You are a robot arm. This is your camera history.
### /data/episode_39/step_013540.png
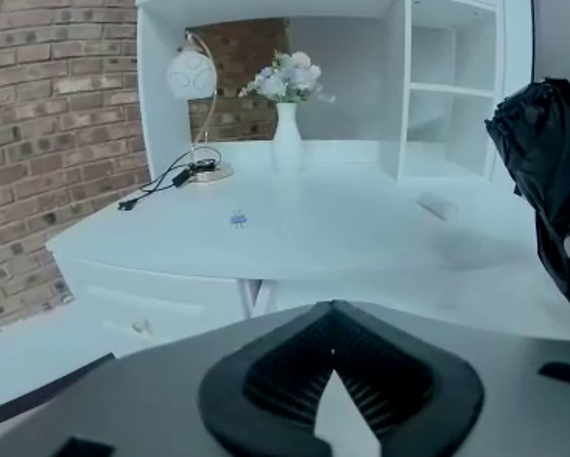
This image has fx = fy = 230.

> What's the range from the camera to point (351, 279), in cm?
I'd say 28.0cm.
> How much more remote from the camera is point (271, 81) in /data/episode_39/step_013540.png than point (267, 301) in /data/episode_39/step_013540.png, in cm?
I'd say 22.5cm.
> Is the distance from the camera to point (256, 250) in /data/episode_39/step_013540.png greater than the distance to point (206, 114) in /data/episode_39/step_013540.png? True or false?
False
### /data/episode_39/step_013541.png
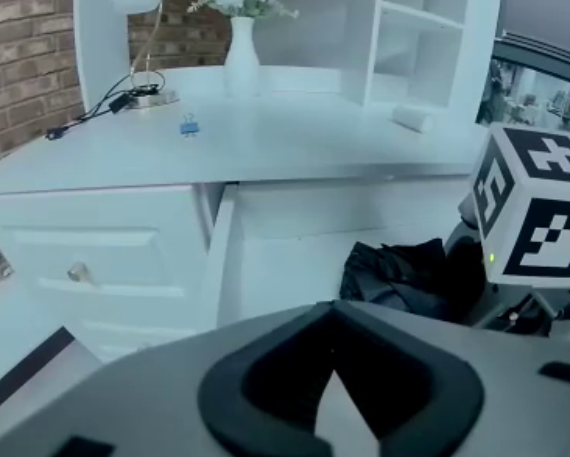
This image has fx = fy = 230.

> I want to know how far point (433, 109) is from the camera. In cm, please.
The depth is 50.2cm.
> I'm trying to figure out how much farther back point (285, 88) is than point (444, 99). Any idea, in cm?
Close to 13.6cm.
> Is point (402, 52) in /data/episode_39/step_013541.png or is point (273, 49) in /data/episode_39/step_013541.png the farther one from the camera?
Point (273, 49) in /data/episode_39/step_013541.png sits farther back.
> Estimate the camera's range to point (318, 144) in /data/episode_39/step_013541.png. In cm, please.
Estimated at 27.0cm.
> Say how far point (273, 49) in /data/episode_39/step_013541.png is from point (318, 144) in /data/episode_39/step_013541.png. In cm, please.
That's roughly 95.6cm.
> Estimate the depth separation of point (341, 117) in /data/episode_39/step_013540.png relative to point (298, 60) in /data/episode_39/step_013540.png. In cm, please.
Close to 47.9cm.
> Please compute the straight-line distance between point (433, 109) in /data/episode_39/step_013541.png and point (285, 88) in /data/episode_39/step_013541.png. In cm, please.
Just about 45.1cm.
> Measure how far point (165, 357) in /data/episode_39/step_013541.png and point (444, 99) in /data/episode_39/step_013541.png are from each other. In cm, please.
It's about 78.0cm.
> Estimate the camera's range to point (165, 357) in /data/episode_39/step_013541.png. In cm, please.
7.5cm, roughly.
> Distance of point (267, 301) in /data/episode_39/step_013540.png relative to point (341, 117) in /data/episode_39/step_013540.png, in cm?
I get 99.7cm.
